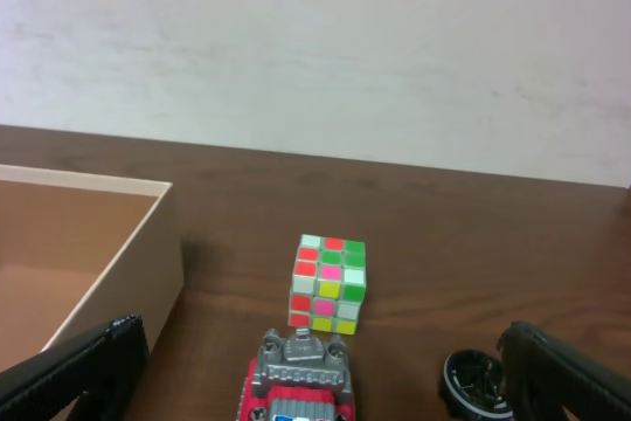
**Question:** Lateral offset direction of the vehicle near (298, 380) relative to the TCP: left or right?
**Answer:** left

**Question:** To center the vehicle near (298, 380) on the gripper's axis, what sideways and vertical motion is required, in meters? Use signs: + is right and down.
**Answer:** -0.011, 0.096

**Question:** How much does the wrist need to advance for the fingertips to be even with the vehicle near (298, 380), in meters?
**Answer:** 0.073

